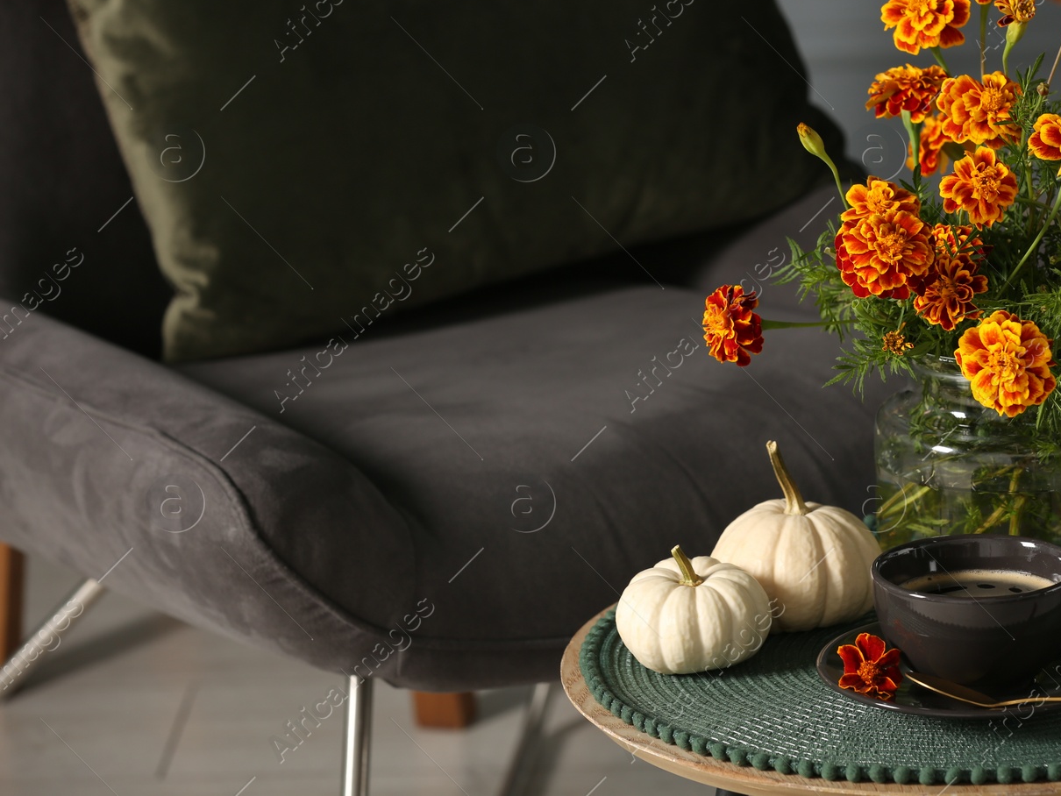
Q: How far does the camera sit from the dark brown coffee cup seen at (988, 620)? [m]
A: 1.042 m
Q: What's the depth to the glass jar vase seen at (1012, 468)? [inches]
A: 44.2 in
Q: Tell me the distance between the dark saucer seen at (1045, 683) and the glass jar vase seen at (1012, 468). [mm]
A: 112 mm
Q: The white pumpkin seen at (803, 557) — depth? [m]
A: 1.155 m
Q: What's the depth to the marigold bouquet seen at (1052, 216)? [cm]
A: 109.4 cm
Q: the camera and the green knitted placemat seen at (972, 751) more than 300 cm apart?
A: no
